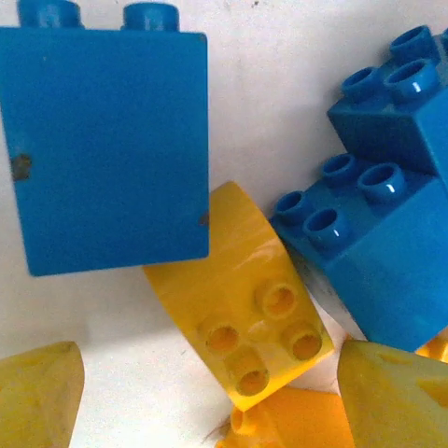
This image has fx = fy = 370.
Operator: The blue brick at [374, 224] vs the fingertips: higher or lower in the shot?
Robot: Higher.
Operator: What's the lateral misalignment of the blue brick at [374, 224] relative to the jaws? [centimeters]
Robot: 3.4 centimeters to the right.
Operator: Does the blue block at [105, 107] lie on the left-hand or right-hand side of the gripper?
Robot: Left.
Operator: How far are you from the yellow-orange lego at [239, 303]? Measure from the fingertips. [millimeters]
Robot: 19 millimeters.
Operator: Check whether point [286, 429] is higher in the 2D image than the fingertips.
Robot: No.
